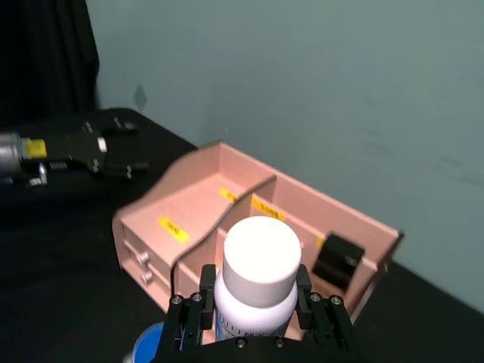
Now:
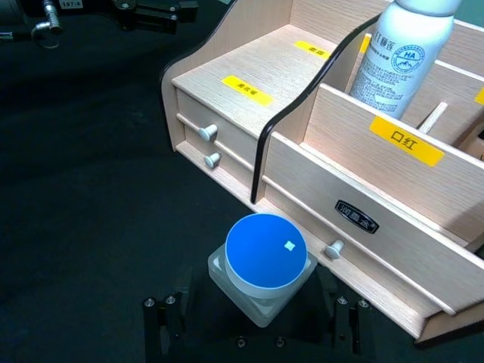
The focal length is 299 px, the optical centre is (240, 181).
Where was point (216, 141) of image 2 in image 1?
[149, 265]
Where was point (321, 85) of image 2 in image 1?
[218, 230]
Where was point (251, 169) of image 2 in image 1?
[169, 288]
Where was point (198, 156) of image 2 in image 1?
[138, 273]
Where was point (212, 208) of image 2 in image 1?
[141, 317]
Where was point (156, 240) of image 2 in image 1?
[91, 345]
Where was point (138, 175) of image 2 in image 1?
[88, 288]
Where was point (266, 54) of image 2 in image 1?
[194, 199]
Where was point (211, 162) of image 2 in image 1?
[145, 279]
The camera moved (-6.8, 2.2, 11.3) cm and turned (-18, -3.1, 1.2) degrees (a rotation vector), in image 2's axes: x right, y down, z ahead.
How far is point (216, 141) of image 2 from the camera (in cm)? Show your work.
Same point in image 1: (149, 265)
Lens distortion: small
Corrected for the turn = (149, 265) rotated by (18, 3.1, -1.2) degrees = (170, 170)
Parallax in x = 170 - 216 = -46 px
Pixels from centre = 170 - 240 = -70 px
Depth = (focal length × move right - pixels from centre × move ahead) / parallax = (299 × (-6.8) - (-70) × 11.3) / (-46) = (-2033.2 - (-791)) / (-46) = -1242.2 / (-46) = 27.0 cm
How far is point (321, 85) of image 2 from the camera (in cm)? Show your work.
Same point in image 1: (218, 230)
Lens distortion: small
Corrected for the turn = (218, 230) rotated by (18, 3.1, -1.2) degrees = (234, 136)
Parallax in x = 234 - 321 = -87 px
Pixels from centre = 234 - 240 = -6 px
Depth = (focal length × move right - pixels from centre × move ahead) / parallax = (299 × (-6.8) - (-6) × 11.3) / (-87) = (-2033.2 - (-67.8)) / (-87) = -1965.4 / (-87) = 22.6 cm
